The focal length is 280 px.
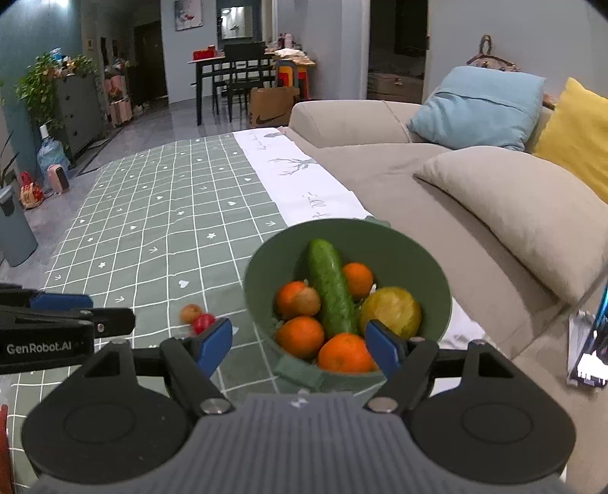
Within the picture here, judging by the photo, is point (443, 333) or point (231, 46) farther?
point (231, 46)

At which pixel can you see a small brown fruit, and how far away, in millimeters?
[191, 312], 297 millimeters

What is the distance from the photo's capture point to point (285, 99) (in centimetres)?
226.7

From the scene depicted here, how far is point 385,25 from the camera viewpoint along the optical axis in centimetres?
318.1

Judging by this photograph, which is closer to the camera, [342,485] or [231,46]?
[342,485]

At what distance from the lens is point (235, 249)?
0.412 m

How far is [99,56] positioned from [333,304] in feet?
17.784

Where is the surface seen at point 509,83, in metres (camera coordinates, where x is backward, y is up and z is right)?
(-0.620, 0.578, 0.697)

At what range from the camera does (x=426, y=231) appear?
44.7cm

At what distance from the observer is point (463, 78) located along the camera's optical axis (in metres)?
0.772

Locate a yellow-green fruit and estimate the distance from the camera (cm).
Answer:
(391, 312), 25.2 cm

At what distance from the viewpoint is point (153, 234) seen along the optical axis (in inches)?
17.45

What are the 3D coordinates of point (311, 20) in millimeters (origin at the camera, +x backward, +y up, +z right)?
(-2146, 2387, 105)

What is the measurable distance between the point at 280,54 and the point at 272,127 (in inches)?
31.05

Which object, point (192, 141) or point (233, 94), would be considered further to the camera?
point (233, 94)

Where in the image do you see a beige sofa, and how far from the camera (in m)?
(421, 212), 0.488 m

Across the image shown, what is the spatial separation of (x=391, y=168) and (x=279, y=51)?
246.4cm

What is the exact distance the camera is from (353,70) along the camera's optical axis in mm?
2007

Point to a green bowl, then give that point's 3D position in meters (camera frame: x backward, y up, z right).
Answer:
[414, 251], at (-0.293, 0.006, 0.124)

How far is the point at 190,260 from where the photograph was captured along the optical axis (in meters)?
0.393

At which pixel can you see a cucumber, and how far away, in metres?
[333,291], 0.282 metres

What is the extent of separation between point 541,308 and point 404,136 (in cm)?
75.2

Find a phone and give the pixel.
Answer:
(593, 342)
